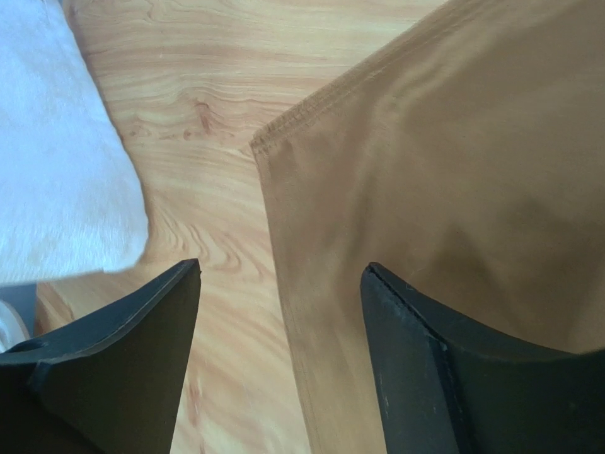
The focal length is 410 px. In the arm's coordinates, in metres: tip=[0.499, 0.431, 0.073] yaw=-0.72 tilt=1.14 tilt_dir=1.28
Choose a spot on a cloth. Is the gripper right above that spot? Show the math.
Cloth: pixel (476, 168)
Where the gripper would land: (344, 270)
Offset right in the image ≈ 0.058 m
Offset up in the image ≈ 0.037 m
Image right, in the arm's axes = (cos(yaw), sin(yaw)) = (cos(-0.72), sin(-0.72)) = (0.752, -0.659)
Image up, in the arm's axes = (-sin(yaw), cos(yaw)) = (0.659, 0.752)
Move = offset right · image right + offset up · image up = 0.058 · (0.752, -0.659) + 0.037 · (0.659, 0.752) = (0.068, -0.010) m
Target = tip + move = (0.499, 0.431) + (0.068, -0.010) = (0.567, 0.421) m
Length of the move = √(0.068² + (-0.010)²) = 0.069 m
Lined up (within 0.02 m)? 0.069 ≥ 0.02, so no
